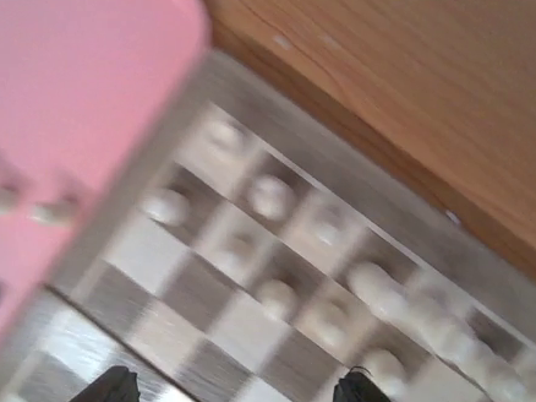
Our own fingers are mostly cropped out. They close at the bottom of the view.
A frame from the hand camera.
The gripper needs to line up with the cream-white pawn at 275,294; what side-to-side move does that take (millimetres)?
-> Right: 17 mm.
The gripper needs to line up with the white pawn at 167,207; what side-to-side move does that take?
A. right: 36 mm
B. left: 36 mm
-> B. left: 36 mm
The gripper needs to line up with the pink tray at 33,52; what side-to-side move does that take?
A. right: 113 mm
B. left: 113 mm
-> B. left: 113 mm
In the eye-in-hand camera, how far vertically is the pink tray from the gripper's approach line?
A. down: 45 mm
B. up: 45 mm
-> B. up: 45 mm
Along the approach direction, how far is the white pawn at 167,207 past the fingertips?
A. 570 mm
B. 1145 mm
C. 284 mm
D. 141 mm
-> D. 141 mm
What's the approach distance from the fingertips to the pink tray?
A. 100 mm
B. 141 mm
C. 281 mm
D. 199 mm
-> D. 199 mm
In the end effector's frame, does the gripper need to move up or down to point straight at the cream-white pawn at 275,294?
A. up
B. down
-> B. down
